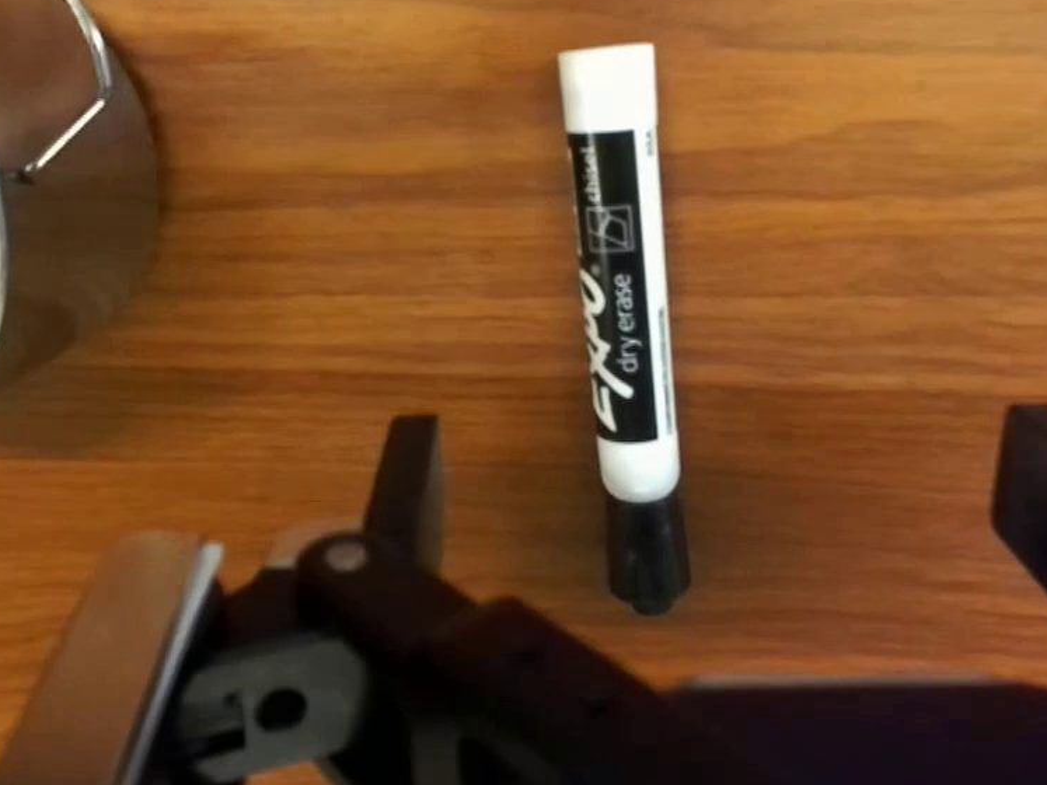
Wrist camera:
The estimate for the length of the slim white plastic marker is 13.0 centimeters.
In this image, the depth of the black cap is roughly 24.0 centimeters.
The slim white plastic marker has a depth from the camera of 21.9 centimeters.
The vector from the black cap seen at (648, 551) to the slim white plastic marker seen at (628, 306) has a length of 6.1 centimeters.
